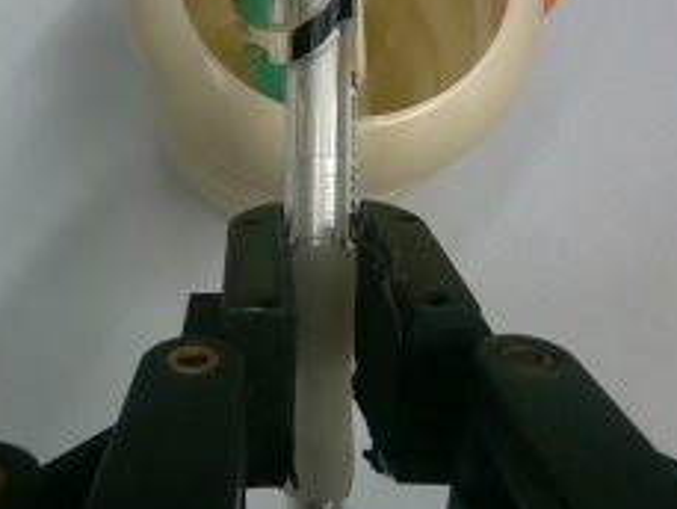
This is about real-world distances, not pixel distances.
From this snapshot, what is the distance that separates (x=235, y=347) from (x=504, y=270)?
0.606 ft

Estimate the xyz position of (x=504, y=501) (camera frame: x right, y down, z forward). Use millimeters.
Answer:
(17, 26, 70)

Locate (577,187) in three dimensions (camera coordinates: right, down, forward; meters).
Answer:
(0.090, -0.026, 0.256)

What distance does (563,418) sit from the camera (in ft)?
0.219

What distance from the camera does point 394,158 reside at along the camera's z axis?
151 mm

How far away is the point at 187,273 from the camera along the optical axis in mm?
226

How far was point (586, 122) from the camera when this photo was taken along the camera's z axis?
0.260 meters

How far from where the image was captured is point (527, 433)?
64 mm

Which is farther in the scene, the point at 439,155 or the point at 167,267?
the point at 167,267

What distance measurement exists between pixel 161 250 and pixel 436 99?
0.120 metres

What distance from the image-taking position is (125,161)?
226 mm

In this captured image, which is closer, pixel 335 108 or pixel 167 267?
pixel 335 108

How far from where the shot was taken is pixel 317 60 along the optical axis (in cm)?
9.0

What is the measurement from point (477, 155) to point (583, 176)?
0.042m

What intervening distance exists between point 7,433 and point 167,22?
0.154m

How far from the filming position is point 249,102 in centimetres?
13.8

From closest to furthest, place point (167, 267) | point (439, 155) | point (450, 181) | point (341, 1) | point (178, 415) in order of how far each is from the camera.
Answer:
point (178, 415)
point (341, 1)
point (439, 155)
point (167, 267)
point (450, 181)

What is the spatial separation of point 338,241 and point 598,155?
19.7cm

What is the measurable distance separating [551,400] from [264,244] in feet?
0.143

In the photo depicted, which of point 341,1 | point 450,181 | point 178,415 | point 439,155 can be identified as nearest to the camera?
point 178,415

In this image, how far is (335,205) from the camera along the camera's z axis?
0.093m

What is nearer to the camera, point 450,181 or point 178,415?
point 178,415

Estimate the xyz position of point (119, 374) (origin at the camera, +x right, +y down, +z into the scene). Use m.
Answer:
(-0.077, 0.042, 0.217)
